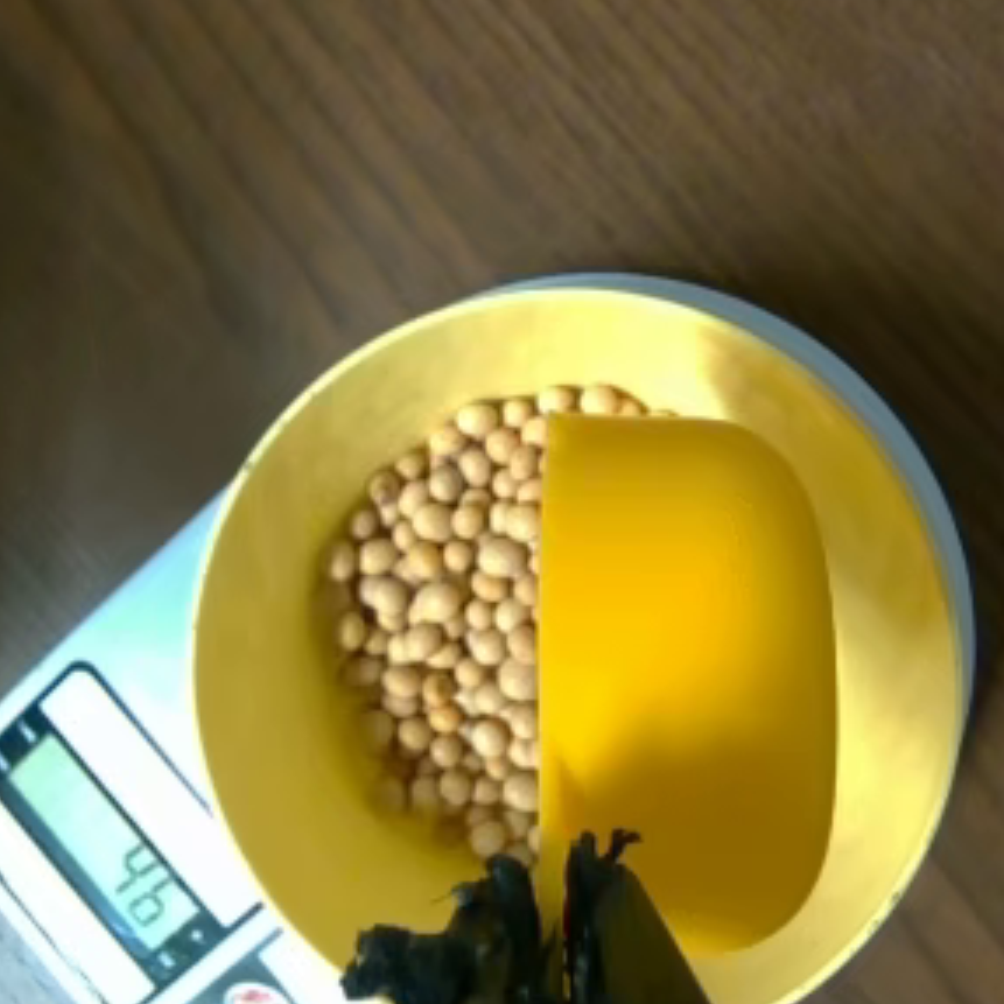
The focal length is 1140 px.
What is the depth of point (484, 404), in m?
0.200
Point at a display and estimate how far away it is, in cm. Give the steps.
Location: (152, 904)
Endpoints: (22, 755), (174, 934)
Span in the image = √((174 - 22)² + (934 - 755)²) = 235 px
Physical span ≈ 5.2 cm
Depth = focal length × physical span / span in the image = 1140 × 5.2 / 235 = 25.2 cm
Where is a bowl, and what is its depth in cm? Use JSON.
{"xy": [355, 869], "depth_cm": 19.7}
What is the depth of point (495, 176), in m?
0.252
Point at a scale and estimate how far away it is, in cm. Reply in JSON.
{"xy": [75, 816], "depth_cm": 25.4}
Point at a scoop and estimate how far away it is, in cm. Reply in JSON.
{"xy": [687, 662], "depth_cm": 11.5}
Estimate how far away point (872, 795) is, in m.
0.177
